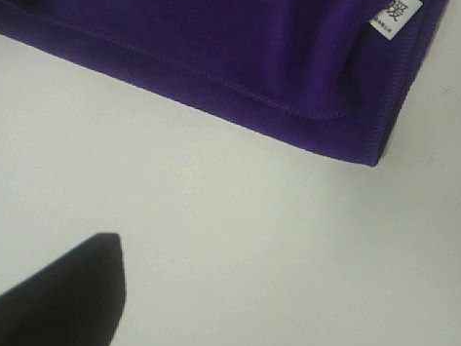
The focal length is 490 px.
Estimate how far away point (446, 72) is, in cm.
27.3
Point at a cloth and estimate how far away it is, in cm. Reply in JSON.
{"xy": [237, 19], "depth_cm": 28.0}
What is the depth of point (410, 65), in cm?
27.3
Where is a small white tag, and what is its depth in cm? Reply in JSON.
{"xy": [389, 21], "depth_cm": 27.2}
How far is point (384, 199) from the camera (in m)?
0.283
